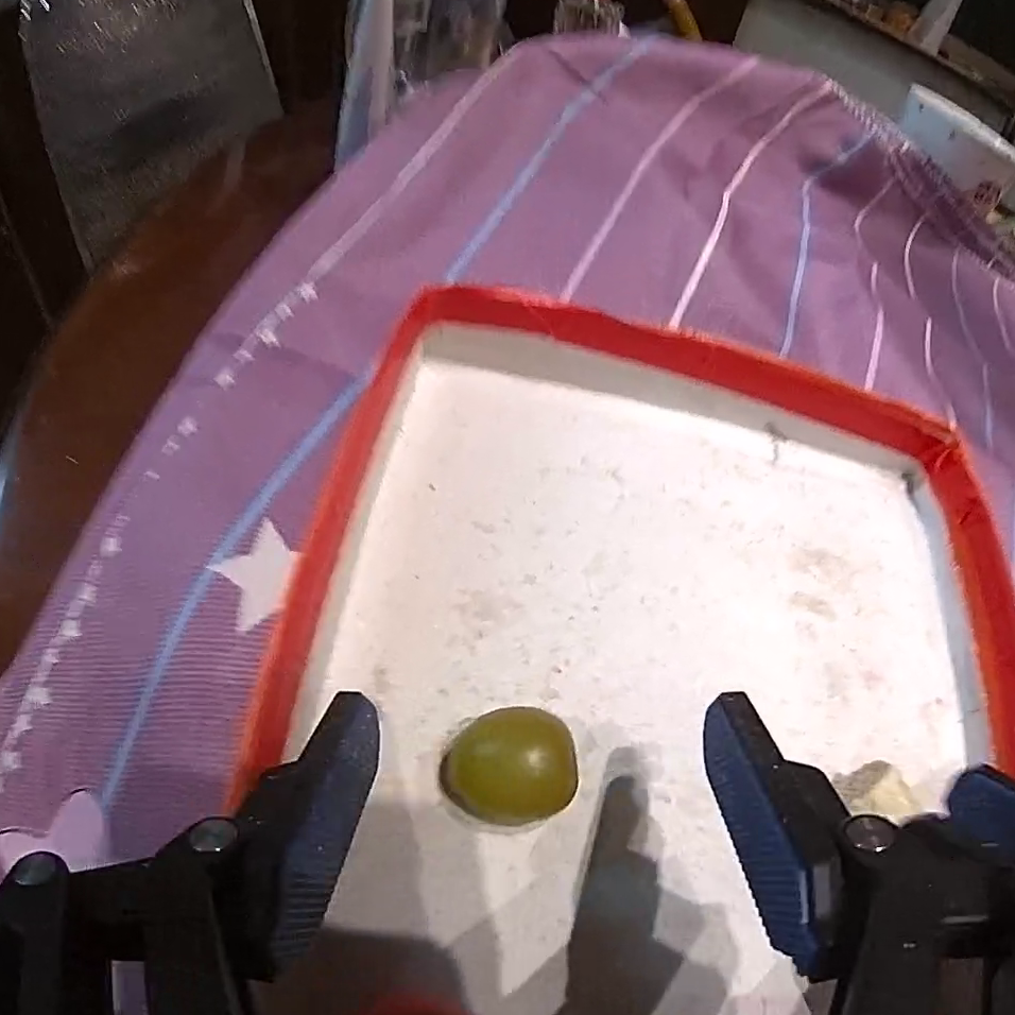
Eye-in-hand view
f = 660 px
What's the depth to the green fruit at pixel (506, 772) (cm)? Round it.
12 cm.
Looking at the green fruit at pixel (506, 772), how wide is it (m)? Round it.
Close to 0.03 m.
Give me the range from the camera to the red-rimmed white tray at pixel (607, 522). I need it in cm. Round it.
Around 19 cm.
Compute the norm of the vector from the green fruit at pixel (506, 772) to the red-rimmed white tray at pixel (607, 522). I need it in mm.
roughly 85 mm
